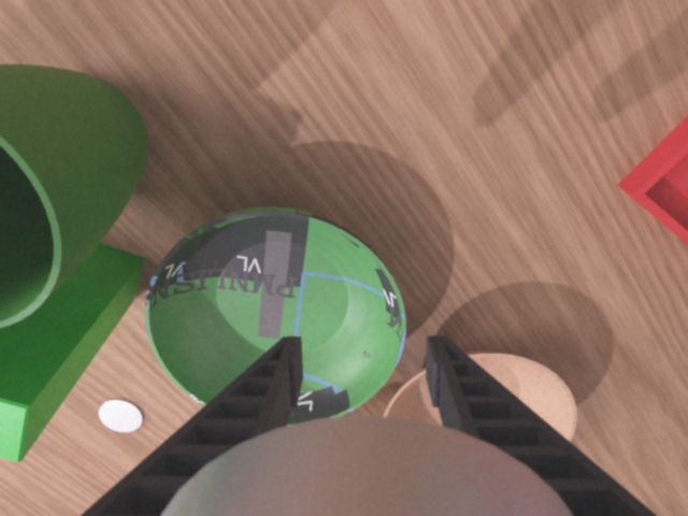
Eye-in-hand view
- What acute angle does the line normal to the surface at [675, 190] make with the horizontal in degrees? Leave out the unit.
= 90
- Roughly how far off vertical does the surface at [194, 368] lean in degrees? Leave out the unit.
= 32
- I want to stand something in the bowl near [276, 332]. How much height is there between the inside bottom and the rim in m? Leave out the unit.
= 0.029
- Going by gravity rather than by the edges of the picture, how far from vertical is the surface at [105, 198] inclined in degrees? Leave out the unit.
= 2
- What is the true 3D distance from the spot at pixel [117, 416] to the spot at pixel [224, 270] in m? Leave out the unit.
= 0.128
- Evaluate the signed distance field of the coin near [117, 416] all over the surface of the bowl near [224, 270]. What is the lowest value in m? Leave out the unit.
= 0.064
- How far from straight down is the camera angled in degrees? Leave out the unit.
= 27
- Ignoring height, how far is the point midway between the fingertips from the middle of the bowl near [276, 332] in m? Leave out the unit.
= 0.052
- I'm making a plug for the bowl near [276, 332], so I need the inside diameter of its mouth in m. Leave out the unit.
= 0.121
